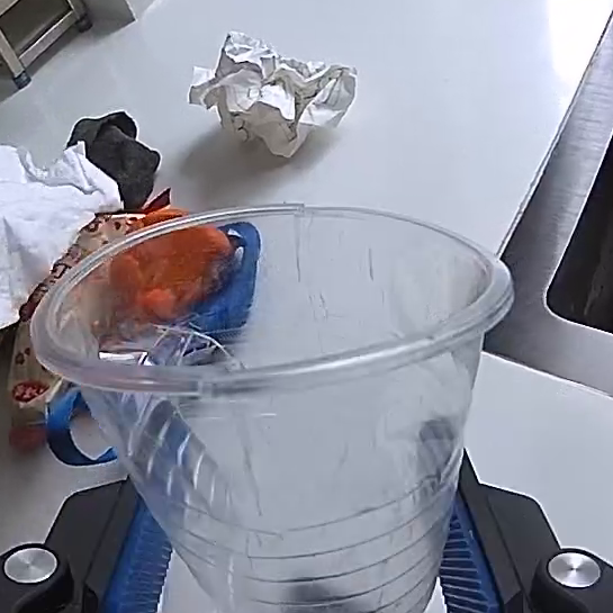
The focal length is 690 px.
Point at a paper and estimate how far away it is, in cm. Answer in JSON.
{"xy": [269, 97], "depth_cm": 29.8}
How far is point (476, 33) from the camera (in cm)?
34.4
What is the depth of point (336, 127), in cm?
32.3
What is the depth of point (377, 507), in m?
0.09
